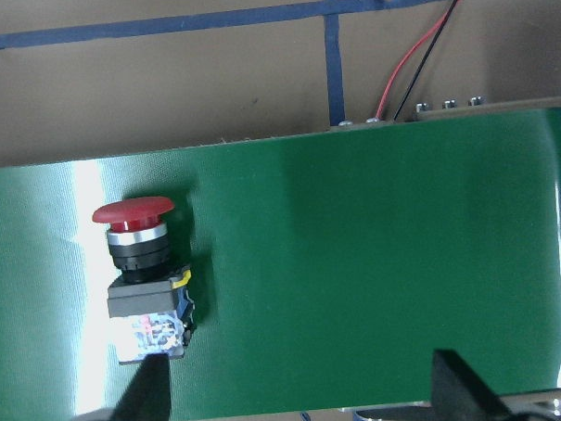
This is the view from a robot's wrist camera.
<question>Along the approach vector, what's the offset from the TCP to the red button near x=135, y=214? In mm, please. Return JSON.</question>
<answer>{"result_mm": 57}</answer>
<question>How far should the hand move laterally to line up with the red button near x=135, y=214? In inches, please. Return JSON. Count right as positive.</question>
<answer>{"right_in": -3}</answer>
